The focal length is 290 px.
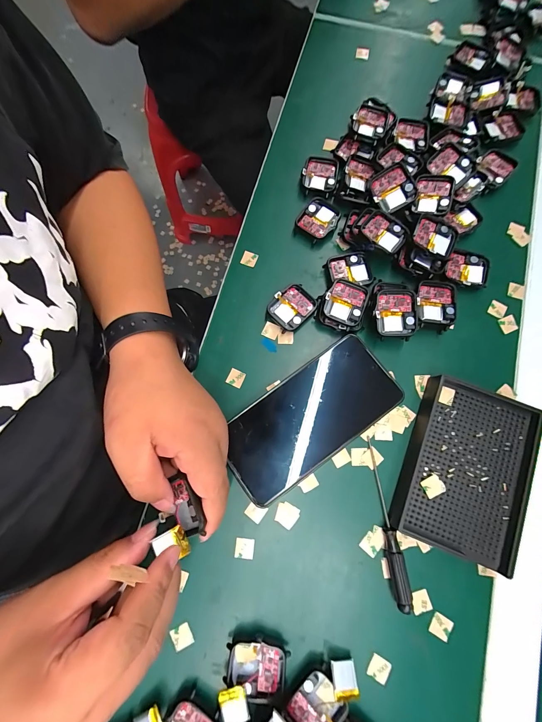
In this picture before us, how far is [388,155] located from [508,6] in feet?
0.951

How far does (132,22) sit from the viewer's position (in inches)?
16.27

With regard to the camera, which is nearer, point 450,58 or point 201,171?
point 450,58

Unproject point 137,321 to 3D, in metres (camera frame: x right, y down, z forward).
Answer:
(-0.105, -0.031, 0.227)

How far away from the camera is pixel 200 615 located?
237mm

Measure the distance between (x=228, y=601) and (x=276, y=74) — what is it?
0.951 m

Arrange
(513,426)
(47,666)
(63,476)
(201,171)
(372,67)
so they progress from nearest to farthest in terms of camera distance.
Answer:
(47,666), (63,476), (513,426), (372,67), (201,171)

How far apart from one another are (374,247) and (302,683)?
1.199 ft

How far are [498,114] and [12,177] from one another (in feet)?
1.544

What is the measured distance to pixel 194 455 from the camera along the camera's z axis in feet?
0.628

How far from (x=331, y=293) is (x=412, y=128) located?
0.216 metres

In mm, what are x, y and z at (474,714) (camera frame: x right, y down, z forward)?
(155, 268, 219)

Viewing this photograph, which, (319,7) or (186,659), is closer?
(186,659)

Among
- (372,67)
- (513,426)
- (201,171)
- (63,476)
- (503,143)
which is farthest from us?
(201,171)

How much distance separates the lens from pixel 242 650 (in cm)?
22.9

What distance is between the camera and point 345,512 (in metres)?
0.253

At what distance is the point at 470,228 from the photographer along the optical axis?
302mm

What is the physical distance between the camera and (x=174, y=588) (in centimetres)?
18.3

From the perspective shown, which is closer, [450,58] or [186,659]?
[186,659]

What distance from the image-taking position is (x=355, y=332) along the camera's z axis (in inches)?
10.75

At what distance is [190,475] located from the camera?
19.6 cm

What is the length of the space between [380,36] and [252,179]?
295 millimetres

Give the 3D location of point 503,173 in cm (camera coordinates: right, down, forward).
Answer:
(25.3, -20.4, 31.5)
